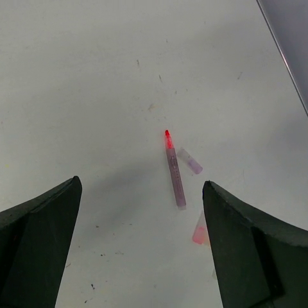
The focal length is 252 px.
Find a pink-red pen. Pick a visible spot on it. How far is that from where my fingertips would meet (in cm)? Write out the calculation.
Where the fingertips would meet: at (141, 185), depth: about 14.9 cm
Pink-red pen: at (174, 172), depth: about 33.1 cm
Ahead = object depth - fingertip depth = 33.1 - 14.9 = 18.2 cm
Right of the fingertips: about 3.5 cm
Down from the fingertips: about 0.5 cm
Straight-line distance = sqrt(ahead^2 + right^2 + down^2) = sqrt(18.2^2 + 3.5^2 + 0.5^2) = 18.5 cm
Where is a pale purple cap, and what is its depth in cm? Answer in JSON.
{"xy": [190, 161], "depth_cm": 34.6}
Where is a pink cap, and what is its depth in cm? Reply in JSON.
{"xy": [198, 235], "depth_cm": 33.4}
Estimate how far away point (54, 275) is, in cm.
11.0
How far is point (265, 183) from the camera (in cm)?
39.9
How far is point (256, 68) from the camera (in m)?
0.430
